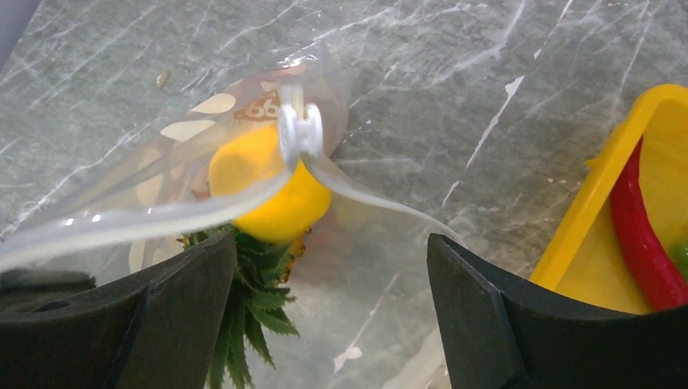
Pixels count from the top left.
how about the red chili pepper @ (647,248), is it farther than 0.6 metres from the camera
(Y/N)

N

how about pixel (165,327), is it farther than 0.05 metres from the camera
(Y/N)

Y

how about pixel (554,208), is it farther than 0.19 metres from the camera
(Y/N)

Y

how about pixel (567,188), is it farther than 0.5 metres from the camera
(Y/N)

N

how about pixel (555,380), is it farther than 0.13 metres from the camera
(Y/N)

N

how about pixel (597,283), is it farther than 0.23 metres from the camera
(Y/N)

Y

